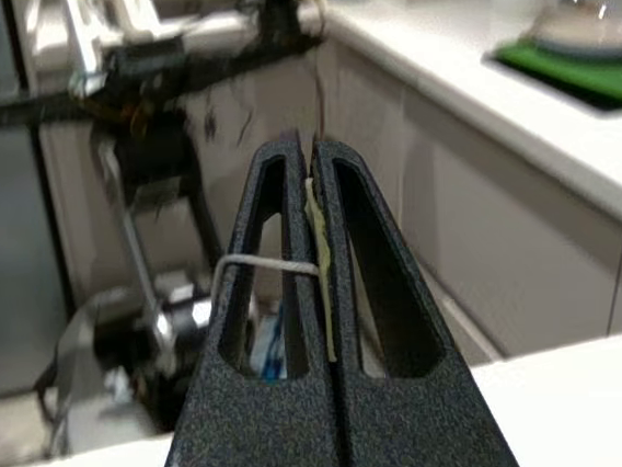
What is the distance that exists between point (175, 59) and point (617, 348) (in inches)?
34.18

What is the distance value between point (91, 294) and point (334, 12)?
36.70 inches

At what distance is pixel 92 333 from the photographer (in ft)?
5.27

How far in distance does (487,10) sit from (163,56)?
0.72 metres

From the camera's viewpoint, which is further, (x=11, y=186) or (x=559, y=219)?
(x=11, y=186)

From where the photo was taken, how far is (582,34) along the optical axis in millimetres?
1136

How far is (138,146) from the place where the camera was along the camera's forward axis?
4.233 feet

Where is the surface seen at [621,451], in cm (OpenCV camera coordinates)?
(19.0, 13.4, 46.4)

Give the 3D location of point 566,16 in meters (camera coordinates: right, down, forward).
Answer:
(0.425, -0.362, 1.213)

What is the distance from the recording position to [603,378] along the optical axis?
0.52 m

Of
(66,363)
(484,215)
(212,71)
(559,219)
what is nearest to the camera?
(559,219)

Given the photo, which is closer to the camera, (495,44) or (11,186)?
(495,44)

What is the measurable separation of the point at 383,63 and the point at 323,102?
0.38 m

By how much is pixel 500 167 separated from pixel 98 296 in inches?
45.13

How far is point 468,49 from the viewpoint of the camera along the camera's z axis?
1.27 metres

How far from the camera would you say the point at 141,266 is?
1.36 metres

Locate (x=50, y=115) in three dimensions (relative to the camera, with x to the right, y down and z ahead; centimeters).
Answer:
(-46.3, -20.9, 122.4)

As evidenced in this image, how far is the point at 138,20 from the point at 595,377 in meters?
1.07

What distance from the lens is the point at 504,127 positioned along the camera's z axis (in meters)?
1.00

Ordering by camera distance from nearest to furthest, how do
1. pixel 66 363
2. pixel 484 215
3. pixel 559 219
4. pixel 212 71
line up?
1. pixel 559 219
2. pixel 484 215
3. pixel 212 71
4. pixel 66 363

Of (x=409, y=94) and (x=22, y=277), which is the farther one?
(x=22, y=277)

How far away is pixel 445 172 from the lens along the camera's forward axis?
4.144 feet

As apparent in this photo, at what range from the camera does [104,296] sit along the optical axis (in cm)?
173.2
